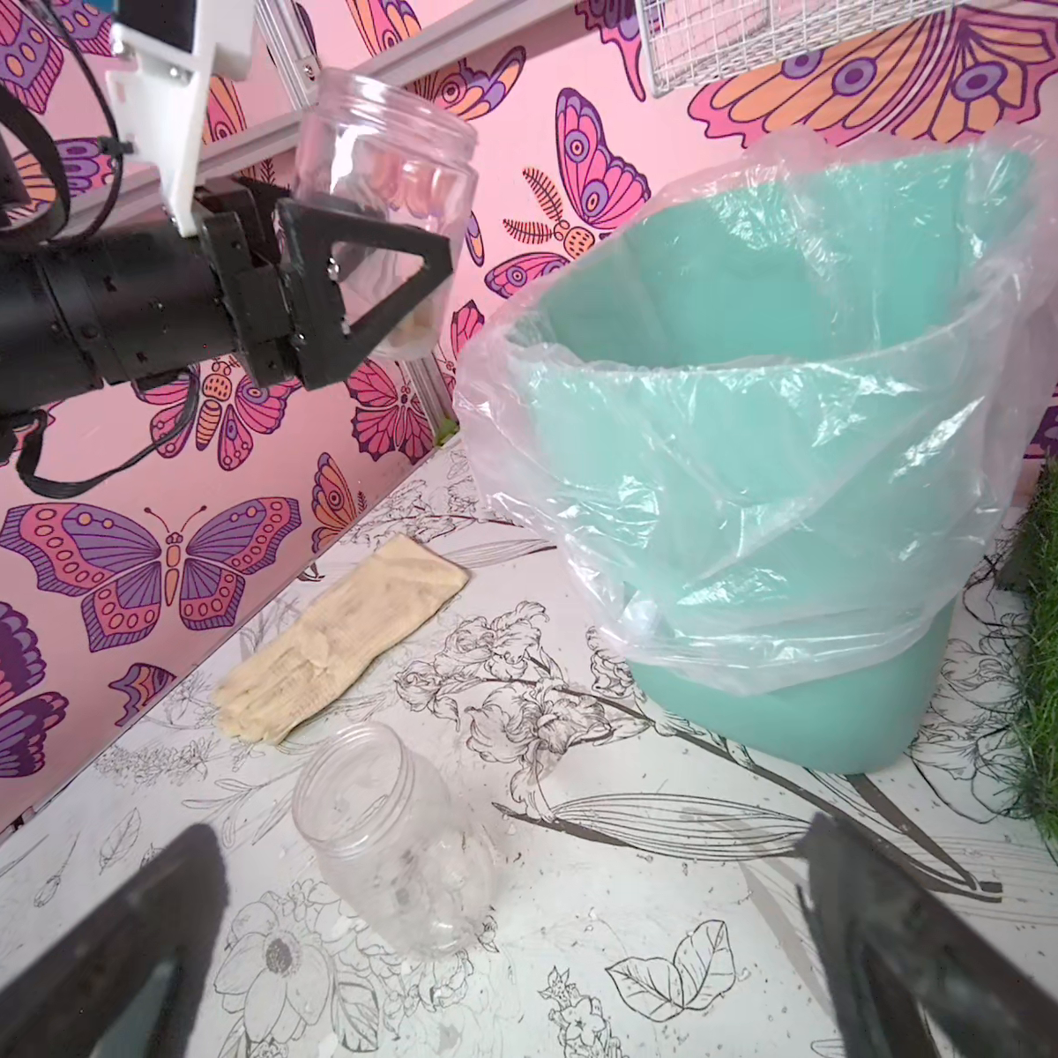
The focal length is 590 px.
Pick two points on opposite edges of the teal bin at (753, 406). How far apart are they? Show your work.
True span ≈ 22.7 cm
Opposite edges: (529, 300), (1009, 492)
Apparent span = sqrt((1009 - 529)^2 + (492 - 300)^2) = 517 px
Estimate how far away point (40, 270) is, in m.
0.22
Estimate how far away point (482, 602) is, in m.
0.56
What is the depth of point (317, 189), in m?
0.25
